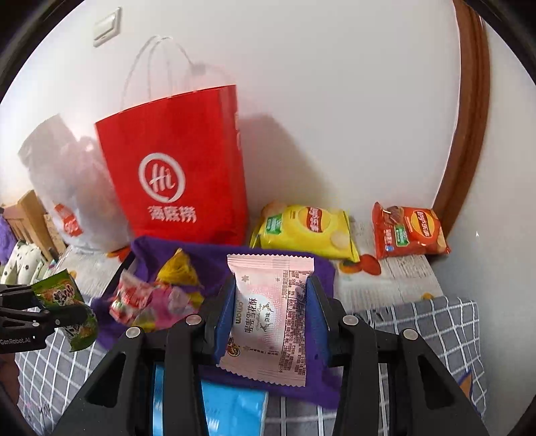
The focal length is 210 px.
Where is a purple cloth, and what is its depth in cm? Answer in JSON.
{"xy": [321, 389], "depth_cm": 16.3}
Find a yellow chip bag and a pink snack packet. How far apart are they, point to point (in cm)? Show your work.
Yellow chip bag: at (317, 230), depth ~ 35.4 cm
Pink snack packet: at (267, 338), depth ~ 10.0 cm
Gap across the image ~ 9.8 cm
Depth gap = 35.4 - 10.0 = 25.4 cm
Total distance = sqrt(gap across the image**2 + depth gap**2) = sqrt(9.8**2 + 25.4**2) = 27.2 cm
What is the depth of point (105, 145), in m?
0.230
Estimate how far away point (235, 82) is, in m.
0.292
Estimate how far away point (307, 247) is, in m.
0.337
